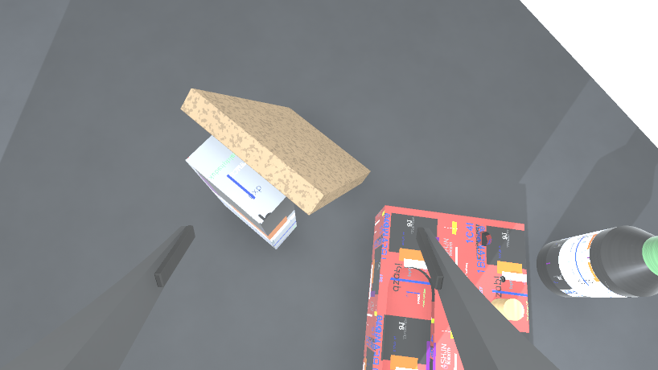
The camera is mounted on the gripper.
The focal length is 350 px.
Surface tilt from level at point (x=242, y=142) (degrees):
33
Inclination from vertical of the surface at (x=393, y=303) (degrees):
90
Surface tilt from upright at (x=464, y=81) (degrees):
90
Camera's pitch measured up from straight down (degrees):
19
